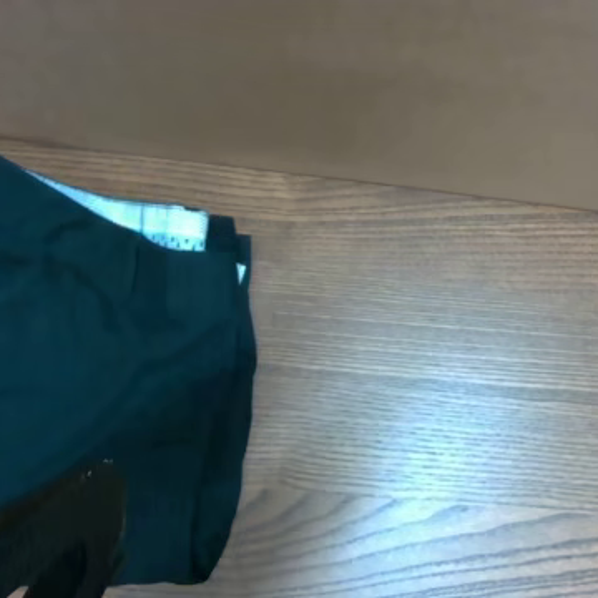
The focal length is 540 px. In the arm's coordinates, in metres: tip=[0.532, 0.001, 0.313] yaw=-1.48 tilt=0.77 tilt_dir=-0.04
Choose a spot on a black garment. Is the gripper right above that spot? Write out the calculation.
Black garment: pixel (52, 349)
Spot straight below the gripper: (323, 476)
Gap right in the image ≈ -0.185 m
Gap up in the image ≈ 0.078 m
Image right, in the arm's axes = (cos(yaw), sin(yaw)) = (cos(-1.48), sin(-1.48)) = (0.091, -0.996)
Image up, in the arm's axes = (-sin(yaw), cos(yaw)) = (0.996, 0.091)
Move = gap right × image right + gap up × image up = -0.185 × (0.091, -0.996) + 0.078 × (0.996, 0.091) = (0.061, 0.191) m
Goal = tip + move = (0.532, 0.001) + (0.061, 0.191) = (0.593, 0.192) m
Length of the move = √(0.061² + 0.191²) = 0.201 m
Lined up (within 0.02 m)? 0.201 ≥ 0.02, so no
